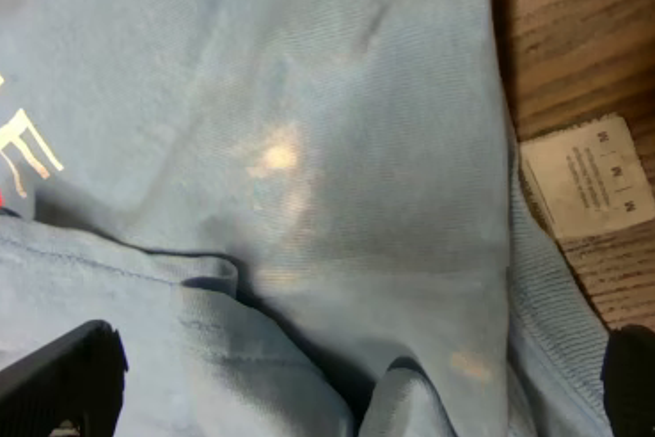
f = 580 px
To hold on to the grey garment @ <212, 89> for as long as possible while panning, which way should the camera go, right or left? left
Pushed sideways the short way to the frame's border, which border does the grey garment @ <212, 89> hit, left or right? left
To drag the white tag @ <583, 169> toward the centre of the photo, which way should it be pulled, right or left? left
